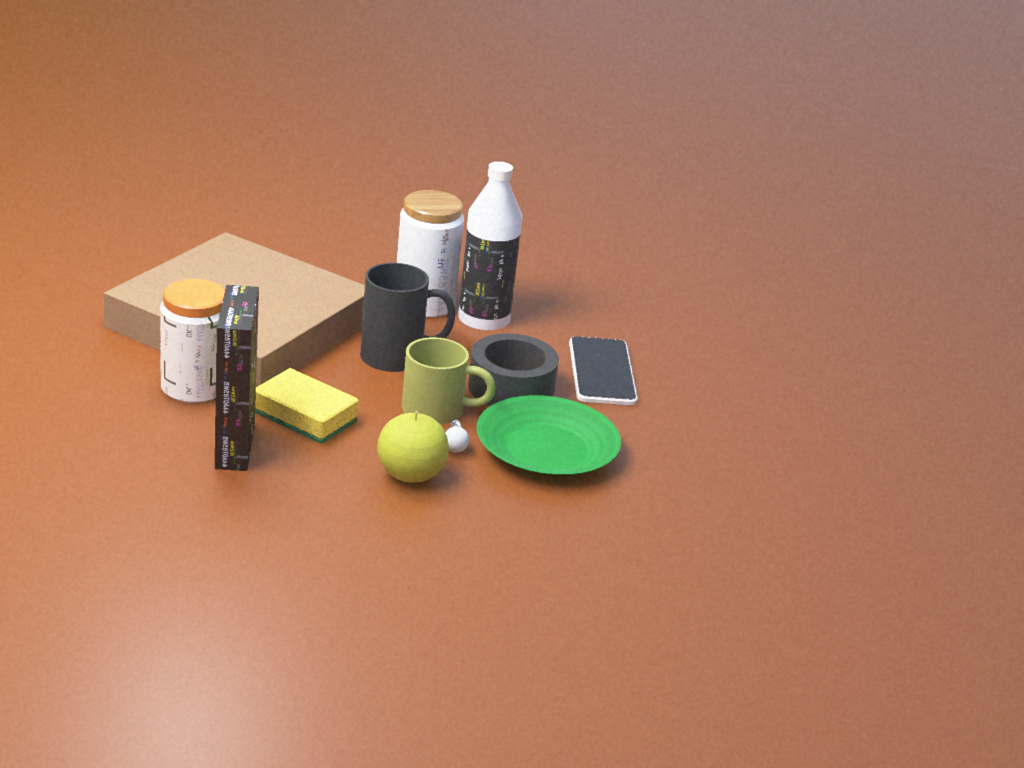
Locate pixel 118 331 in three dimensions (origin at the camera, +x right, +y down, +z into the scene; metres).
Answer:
(-0.489, -0.065, 2.020)

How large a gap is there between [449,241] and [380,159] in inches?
21.10

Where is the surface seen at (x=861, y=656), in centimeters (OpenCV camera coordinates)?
(35.0, 27.3, 162.8)

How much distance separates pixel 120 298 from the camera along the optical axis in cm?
199.7

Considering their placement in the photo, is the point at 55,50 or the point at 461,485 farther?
the point at 55,50

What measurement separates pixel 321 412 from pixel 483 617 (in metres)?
0.36

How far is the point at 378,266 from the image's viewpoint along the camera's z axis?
201.0 cm

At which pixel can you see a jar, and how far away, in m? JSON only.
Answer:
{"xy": [433, 242], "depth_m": 2.077}

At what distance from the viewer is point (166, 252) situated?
2.22 metres

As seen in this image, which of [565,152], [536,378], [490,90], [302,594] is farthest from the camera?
[490,90]

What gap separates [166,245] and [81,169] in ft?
0.92

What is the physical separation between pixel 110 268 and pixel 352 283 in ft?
1.11

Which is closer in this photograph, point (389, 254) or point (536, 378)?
point (536, 378)

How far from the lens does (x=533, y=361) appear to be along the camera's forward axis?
2.02 meters

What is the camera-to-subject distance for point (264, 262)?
2.12 m

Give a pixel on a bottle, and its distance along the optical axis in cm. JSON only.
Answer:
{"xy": [491, 253], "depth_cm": 207.4}

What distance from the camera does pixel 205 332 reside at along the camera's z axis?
1.85 meters

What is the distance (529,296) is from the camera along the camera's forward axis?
7.301 feet

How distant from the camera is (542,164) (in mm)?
2629
